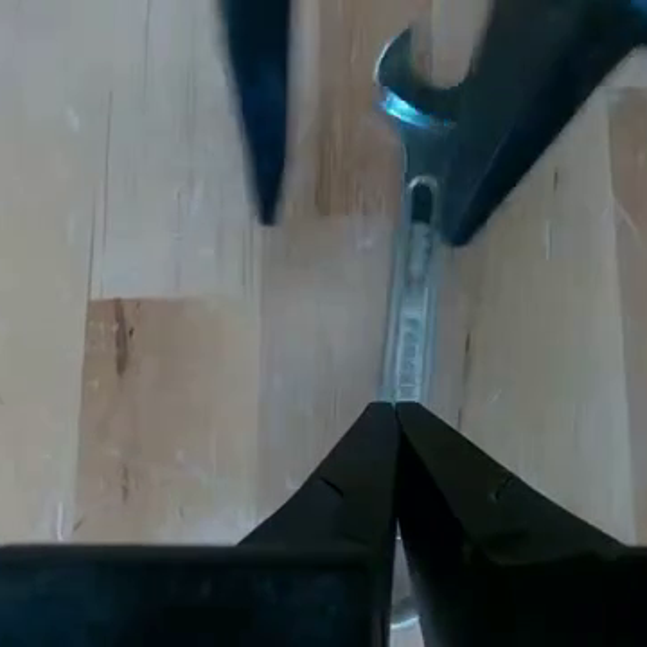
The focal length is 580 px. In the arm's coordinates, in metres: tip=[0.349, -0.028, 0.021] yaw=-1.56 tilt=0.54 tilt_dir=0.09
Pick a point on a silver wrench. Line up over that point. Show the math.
Silver wrench: pixel (405, 324)
Going straight down, the gripper lands at: (396, 431)
Error right in the image ≈ 0.002 m
Error up in the image ≈ 0.025 m
Image right, in the arm's axes = (cos(yaw), sin(yaw)) = (cos(-1.56), sin(-1.56)) = (0.011, -1.000)
Image up, in the arm's axes = (-sin(yaw), cos(yaw)) = (1.000, 0.011)
Move = error right · image right + error up · image up = 0.002 · (0.011, -1.000) + 0.025 · (1.000, 0.011) = (0.025, -0.002) m
Goal = tip + move = (0.349, -0.028) + (0.025, -0.002) = (0.374, -0.030) m
Distance to move = √(0.025² + (-0.002)²) = 0.025 m
Lined up already (within 0.02 m)? 0.025 ≥ 0.02, so no
